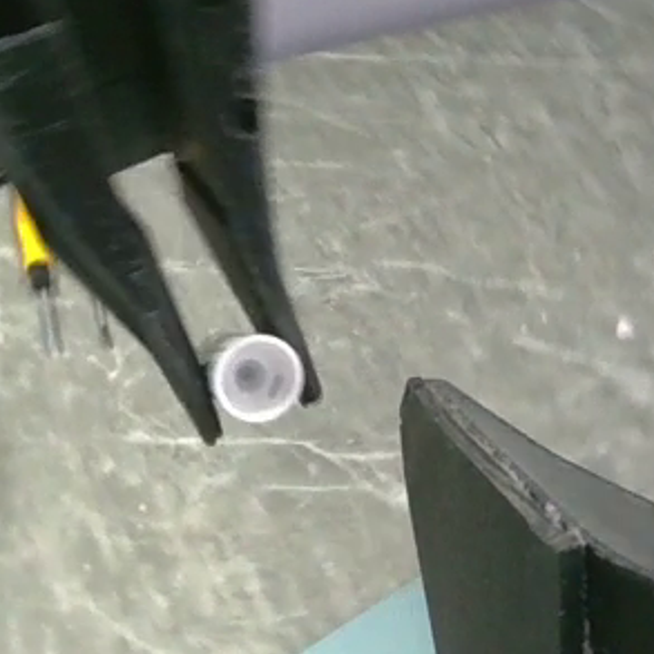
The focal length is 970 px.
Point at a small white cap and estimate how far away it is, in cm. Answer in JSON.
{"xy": [255, 362], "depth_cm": 21.9}
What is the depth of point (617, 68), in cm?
75.8
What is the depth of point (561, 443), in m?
0.558
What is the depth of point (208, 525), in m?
0.542
